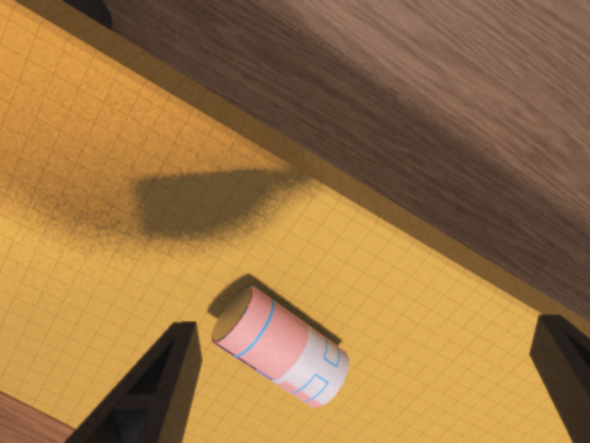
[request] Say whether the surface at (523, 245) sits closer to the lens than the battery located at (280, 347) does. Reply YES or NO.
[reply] NO
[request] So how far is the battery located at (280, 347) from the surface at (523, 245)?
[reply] 0.914 metres
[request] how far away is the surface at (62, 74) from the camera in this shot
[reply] 0.174 metres
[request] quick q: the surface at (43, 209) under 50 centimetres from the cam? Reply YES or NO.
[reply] YES
